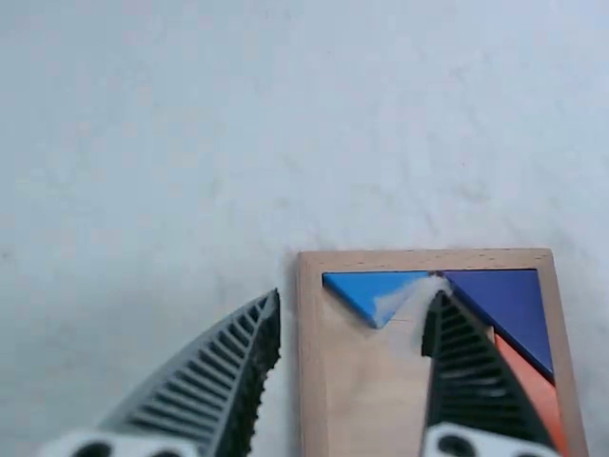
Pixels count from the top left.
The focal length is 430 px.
Is it the case that the wooden tray near (309, 362) lies farther from the camera than point (479, 24)? True or false?

False

Point (560, 282) or point (456, 382): which one is nearer the camera?

Looks like point (456, 382).

dist point (560, 282) to the wooden tray near (309, 362) (inches)? No need to be exact.

Roughly 5 inches.

Give me the range from the camera to point (178, 80). I need it in inches. No need to be exact.

That's 8 inches.

If I'm looking through this camera, how far away is point (594, 73) (inches)? No need to be exact.

The depth is 9 inches.

Estimate the camera's range to point (240, 150). I need it in inches. No need to be exact.

Depth: 8 inches.

I want to know how far point (492, 49) is from the camera. I need it in inches. No need to be exact.

9 inches, roughly.

What distance is there between point (240, 150) and point (492, 49) (inches)? No need to be exact.

6 inches or so.

